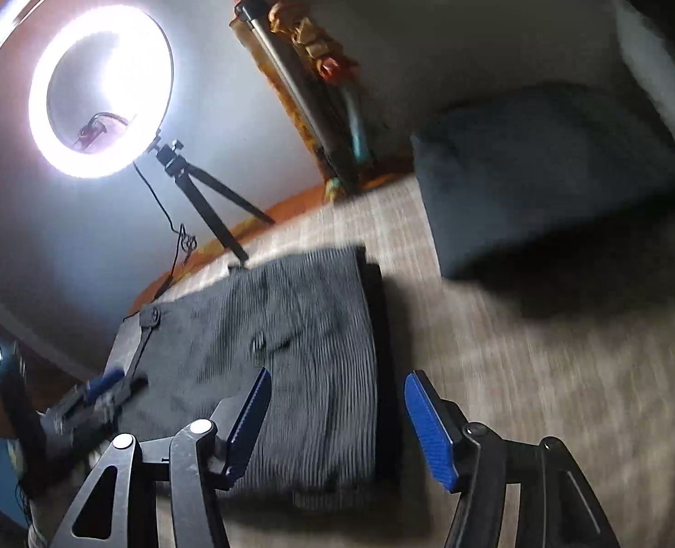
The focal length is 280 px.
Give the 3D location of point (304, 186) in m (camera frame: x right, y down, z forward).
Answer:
(-0.051, -0.139, 0.428)

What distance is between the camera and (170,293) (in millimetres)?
460

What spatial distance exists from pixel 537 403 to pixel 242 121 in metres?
0.45

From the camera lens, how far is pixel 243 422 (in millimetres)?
75

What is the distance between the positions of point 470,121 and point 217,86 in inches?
12.63

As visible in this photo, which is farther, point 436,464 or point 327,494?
point 327,494

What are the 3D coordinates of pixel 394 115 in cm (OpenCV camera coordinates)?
(7.7, -21.7, 33.2)

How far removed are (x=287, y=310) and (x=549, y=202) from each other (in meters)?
0.21

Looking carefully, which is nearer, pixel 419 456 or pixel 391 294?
pixel 419 456

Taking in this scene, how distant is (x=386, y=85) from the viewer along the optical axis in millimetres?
306

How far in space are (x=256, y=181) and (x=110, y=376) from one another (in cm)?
34.6

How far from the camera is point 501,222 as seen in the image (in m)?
0.15

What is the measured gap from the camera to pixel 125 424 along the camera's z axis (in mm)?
253

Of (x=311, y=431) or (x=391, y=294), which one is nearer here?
(x=311, y=431)

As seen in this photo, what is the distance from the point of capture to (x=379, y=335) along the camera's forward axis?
19.2 centimetres

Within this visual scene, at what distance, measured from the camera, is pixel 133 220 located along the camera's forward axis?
42.2 centimetres

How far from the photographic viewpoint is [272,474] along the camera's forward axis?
0.13 m
